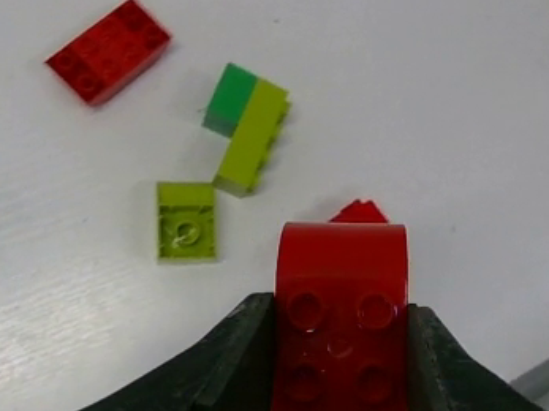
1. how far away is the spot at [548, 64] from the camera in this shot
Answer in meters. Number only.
0.449
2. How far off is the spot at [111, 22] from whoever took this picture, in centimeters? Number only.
37.0
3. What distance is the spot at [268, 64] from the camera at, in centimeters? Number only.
40.4
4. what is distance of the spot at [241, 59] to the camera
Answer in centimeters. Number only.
40.1
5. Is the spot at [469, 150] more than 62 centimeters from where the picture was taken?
no
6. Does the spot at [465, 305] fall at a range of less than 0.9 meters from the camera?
yes
